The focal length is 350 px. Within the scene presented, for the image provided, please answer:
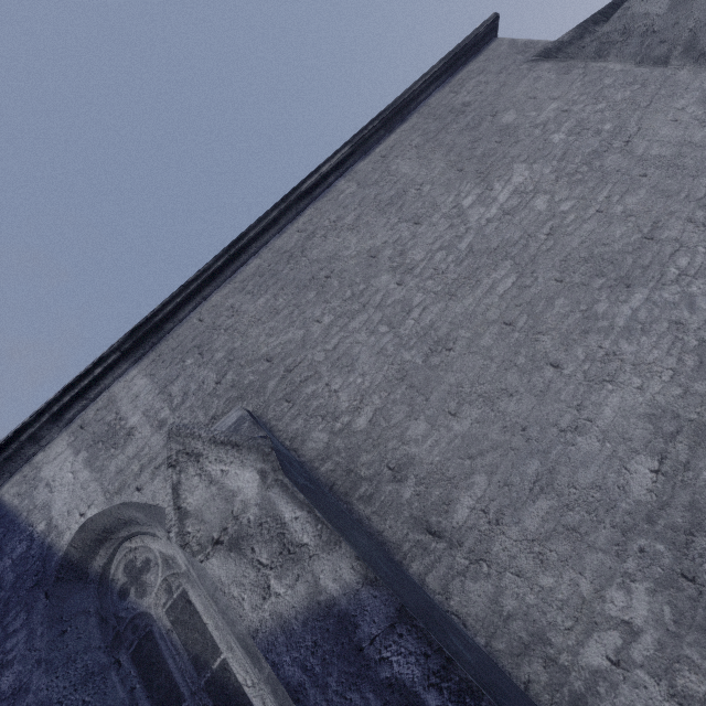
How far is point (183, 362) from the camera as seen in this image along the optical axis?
12.5 ft

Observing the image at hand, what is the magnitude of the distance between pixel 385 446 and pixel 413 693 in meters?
1.69

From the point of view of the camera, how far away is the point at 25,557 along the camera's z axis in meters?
3.10

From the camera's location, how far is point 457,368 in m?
3.03

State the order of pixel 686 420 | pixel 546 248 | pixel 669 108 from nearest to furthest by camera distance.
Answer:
pixel 686 420
pixel 546 248
pixel 669 108

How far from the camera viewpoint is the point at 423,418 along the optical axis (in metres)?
2.89

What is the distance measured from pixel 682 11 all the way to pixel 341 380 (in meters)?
6.00

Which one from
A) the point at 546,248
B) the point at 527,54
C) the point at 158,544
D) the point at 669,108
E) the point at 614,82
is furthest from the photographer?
the point at 527,54

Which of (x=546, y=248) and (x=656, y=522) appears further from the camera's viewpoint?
(x=546, y=248)

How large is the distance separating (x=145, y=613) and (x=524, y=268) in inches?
177

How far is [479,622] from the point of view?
2174 millimetres

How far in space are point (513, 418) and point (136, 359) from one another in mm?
3895

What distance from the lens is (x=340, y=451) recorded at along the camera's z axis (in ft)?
9.55

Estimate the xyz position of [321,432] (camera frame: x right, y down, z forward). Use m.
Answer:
(-0.27, 0.69, 3.03)

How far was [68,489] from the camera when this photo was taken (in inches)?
132

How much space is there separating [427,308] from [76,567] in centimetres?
388

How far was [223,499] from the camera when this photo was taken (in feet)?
5.60

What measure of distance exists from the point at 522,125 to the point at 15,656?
23.8 ft

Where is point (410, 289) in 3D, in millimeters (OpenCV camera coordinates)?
(587, -643, 3576)

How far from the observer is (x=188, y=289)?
411cm

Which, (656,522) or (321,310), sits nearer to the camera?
(656,522)

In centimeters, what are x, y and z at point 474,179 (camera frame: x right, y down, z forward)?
(144, -205, 416)

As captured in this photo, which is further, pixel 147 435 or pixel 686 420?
pixel 147 435
